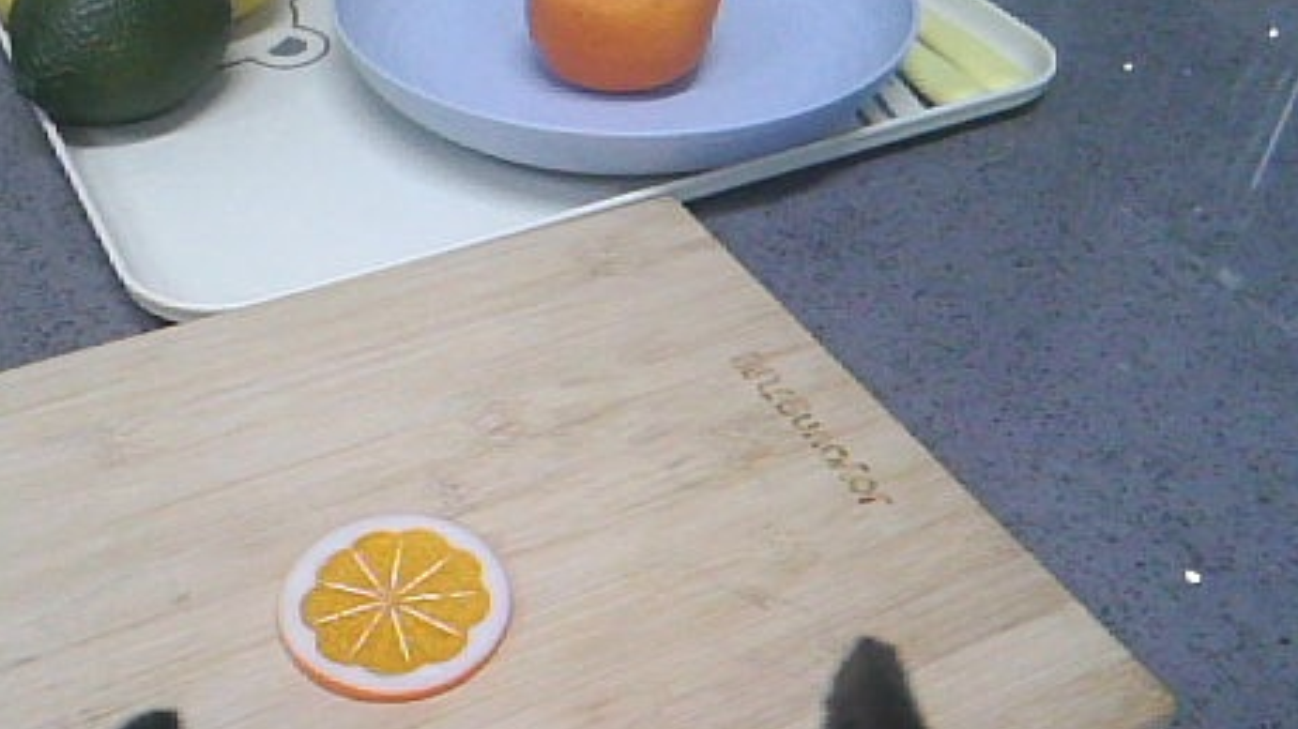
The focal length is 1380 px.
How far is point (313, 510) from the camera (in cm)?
36.8
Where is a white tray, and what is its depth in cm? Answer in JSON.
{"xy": [291, 184], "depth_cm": 49.8}
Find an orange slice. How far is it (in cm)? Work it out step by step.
Location: (398, 606)
Edge pixels: (280, 607), (511, 607)
Apparent size = 511 - 280 = 231 px
Actual size ≈ 5.7 cm
Depth = focal length * actual size / apparent size = 1380 * 5.7 / 231 = 34.1 cm
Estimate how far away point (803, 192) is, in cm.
50.1
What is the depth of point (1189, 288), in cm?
46.0
